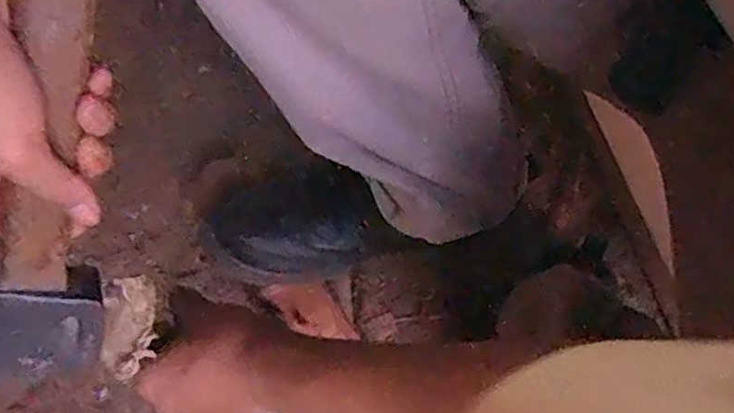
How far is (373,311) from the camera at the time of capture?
0.67 m

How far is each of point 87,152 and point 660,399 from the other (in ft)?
0.90

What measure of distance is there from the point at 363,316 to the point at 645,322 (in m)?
0.29

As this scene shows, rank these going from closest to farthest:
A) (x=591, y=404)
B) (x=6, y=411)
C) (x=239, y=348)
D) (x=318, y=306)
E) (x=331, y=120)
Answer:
(x=591, y=404) → (x=239, y=348) → (x=331, y=120) → (x=318, y=306) → (x=6, y=411)

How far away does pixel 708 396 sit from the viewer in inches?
8.52

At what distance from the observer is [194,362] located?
39.8 centimetres

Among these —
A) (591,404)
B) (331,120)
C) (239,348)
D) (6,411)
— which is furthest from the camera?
(6,411)

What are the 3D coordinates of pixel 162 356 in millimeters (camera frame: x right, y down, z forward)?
(-124, 91, 403)

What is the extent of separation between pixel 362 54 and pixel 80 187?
18.2 centimetres

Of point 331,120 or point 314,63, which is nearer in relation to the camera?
point 314,63

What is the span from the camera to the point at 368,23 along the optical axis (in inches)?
15.18

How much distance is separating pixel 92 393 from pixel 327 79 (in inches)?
17.32

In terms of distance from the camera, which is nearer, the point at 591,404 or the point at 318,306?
the point at 591,404

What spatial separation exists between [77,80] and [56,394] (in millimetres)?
459

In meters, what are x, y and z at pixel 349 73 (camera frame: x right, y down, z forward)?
(-0.011, -0.085, 0.420)

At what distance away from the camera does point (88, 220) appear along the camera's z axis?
0.33 m

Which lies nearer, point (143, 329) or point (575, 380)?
point (575, 380)

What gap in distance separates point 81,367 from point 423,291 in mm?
353

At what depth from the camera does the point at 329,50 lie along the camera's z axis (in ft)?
1.33

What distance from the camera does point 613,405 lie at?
23.6 cm

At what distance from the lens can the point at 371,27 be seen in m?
0.39

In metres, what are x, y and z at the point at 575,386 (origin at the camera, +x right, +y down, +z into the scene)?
(0.080, 0.069, 0.249)

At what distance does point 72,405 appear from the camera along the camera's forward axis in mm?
663
